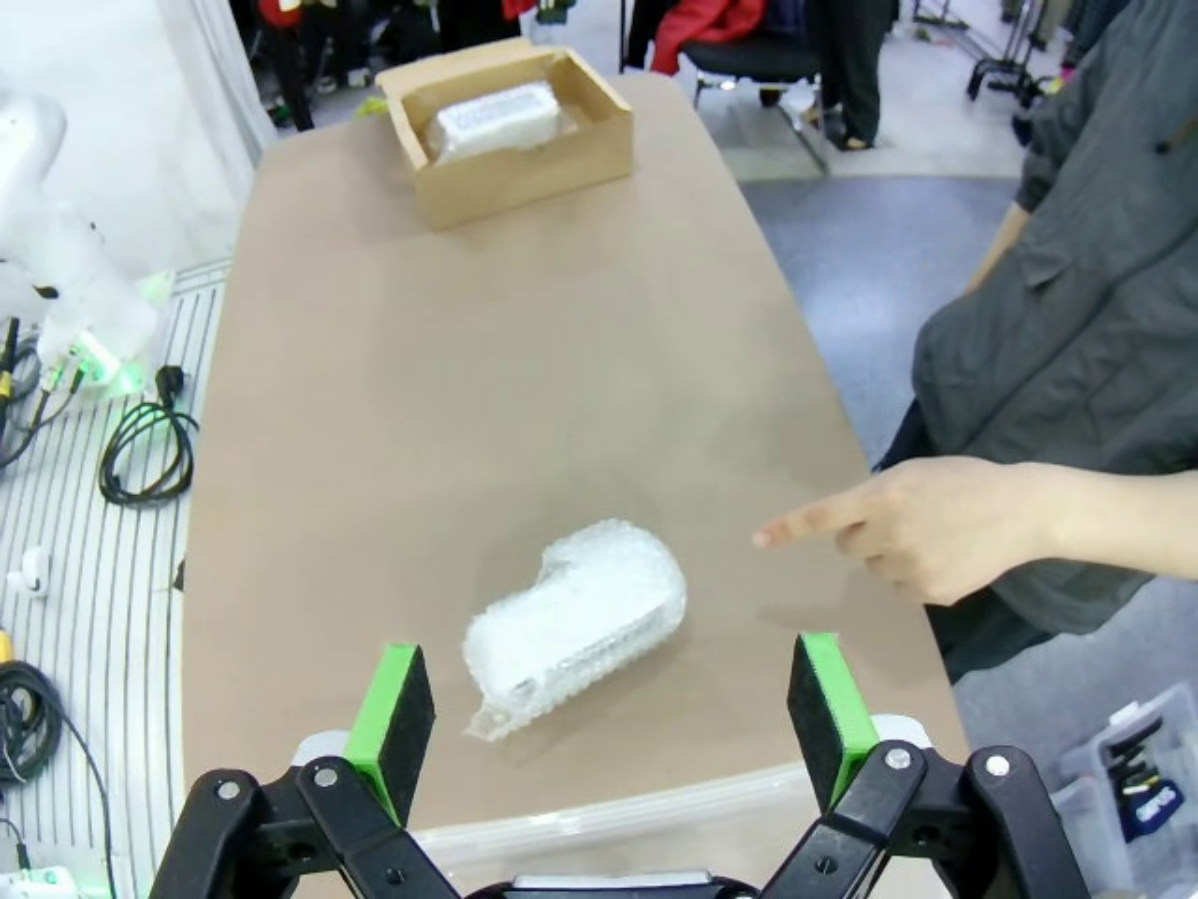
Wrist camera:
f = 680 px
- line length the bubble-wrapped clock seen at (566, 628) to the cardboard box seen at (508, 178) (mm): 501
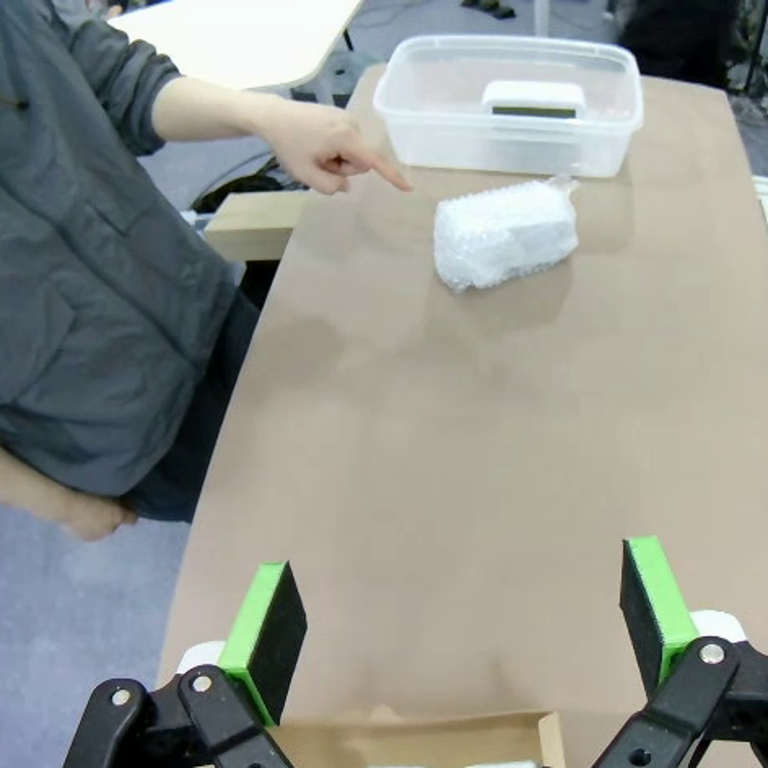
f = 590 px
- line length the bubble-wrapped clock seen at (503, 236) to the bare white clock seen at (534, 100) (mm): 259
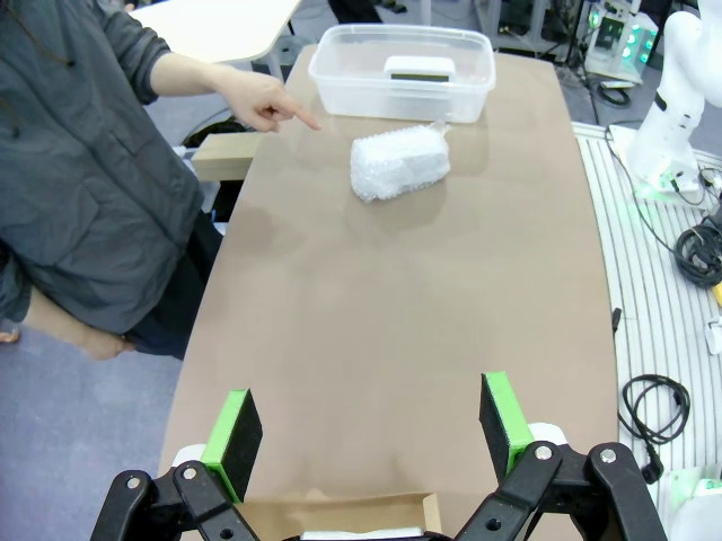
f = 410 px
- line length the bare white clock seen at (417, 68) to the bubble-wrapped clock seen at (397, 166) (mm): 263
